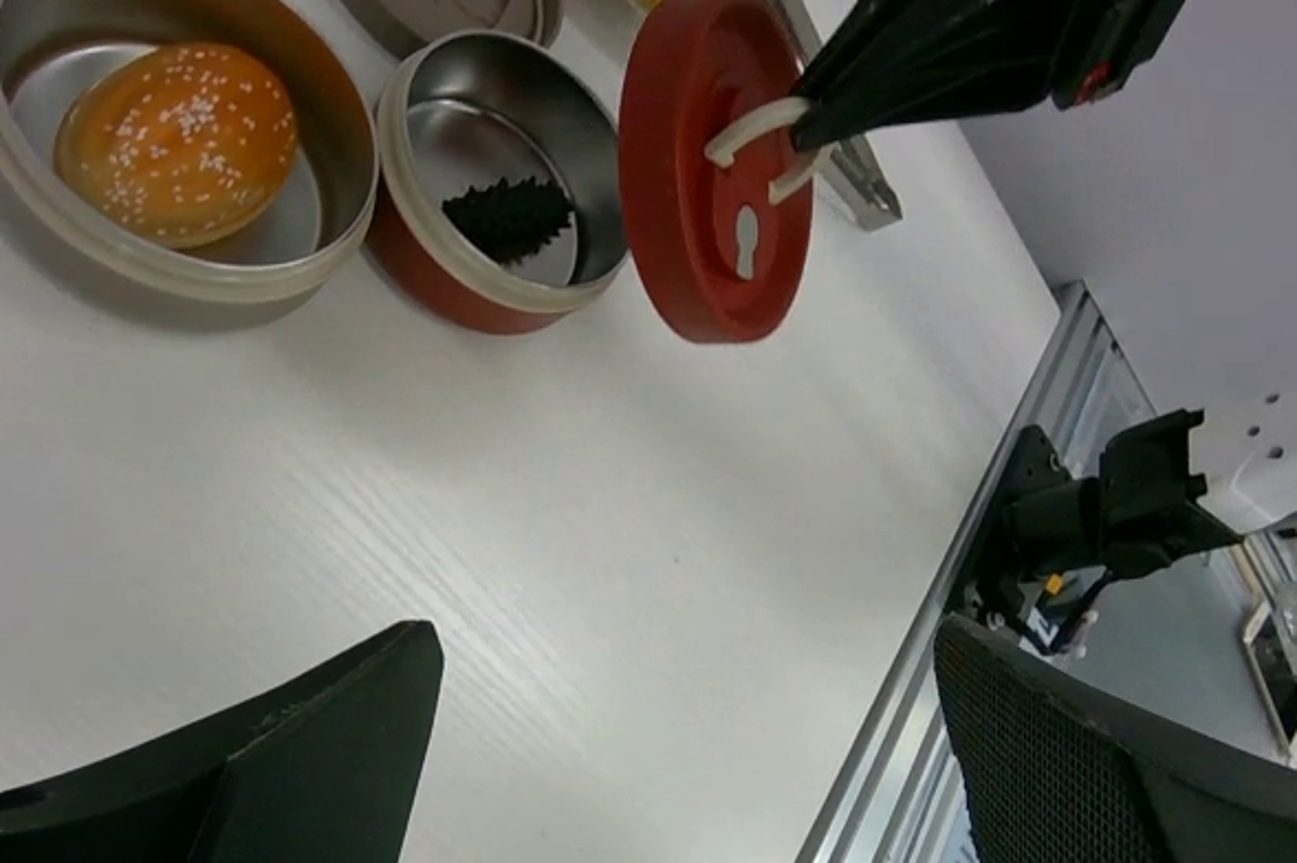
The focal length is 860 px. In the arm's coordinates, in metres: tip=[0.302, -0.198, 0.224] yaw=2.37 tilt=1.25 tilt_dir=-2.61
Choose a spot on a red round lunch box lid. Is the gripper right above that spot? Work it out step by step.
Red round lunch box lid: at (718, 254)
Where the gripper would land: (329, 711)
Offset right in the picture ≈ 0.070 m
Offset up in the picture ≈ 0.143 m
Picture right, in the arm's axes = (cos(yaw), sin(yaw)) = (cos(2.37), sin(2.37)) = (-0.717, 0.697)
Picture up, in the arm's axes = (-sin(yaw), cos(yaw)) = (-0.697, -0.717)
Move = offset right · picture right + offset up · picture up = 0.070 · (-0.717, 0.697) + 0.143 · (-0.697, -0.717) = (-0.150, -0.054) m
New position = tip + move = (0.302, -0.198) + (-0.150, -0.054) = (0.152, -0.252) m
Length of the move = √((-0.150)² + (-0.054)²) = 0.159 m
Lined up (within 0.02 m)? 0.159 ≥ 0.02, so no
